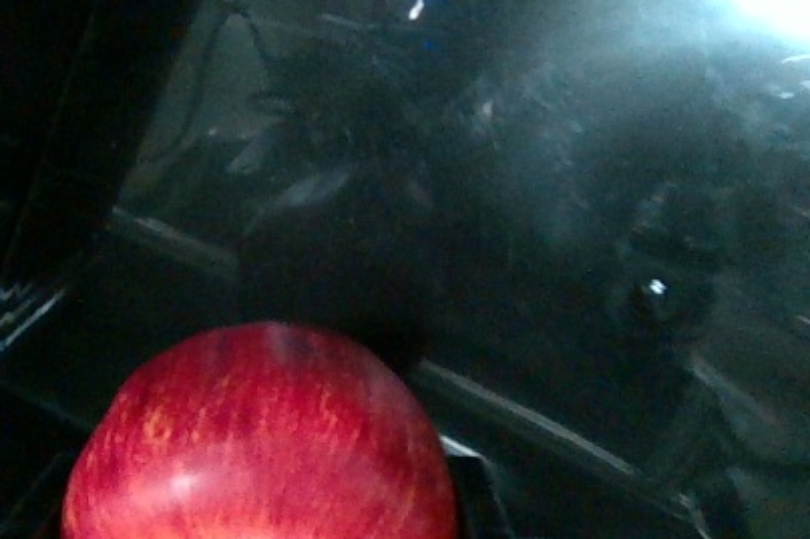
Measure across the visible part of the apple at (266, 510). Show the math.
Physical span ≈ 6.5 cm
Endpoints: (63, 510), (457, 510)
Span in the image = 457 − 63 = 394 px
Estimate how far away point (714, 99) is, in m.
0.166
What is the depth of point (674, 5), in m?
0.162
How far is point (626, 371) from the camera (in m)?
0.187
